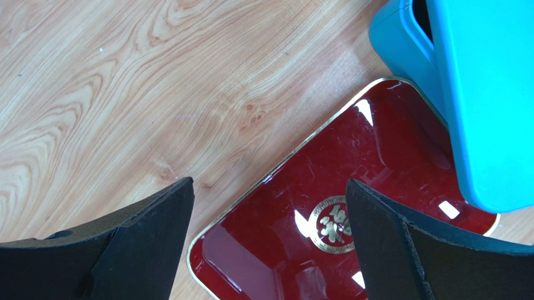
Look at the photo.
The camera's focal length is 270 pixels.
Is the blue lid found on the right side of the jaws from the camera's view? -> yes
Is the gold emblem found on the right side of the jaws from the camera's view? -> yes
What's the distance to the gold emblem from the camera position? -> 24.5 cm
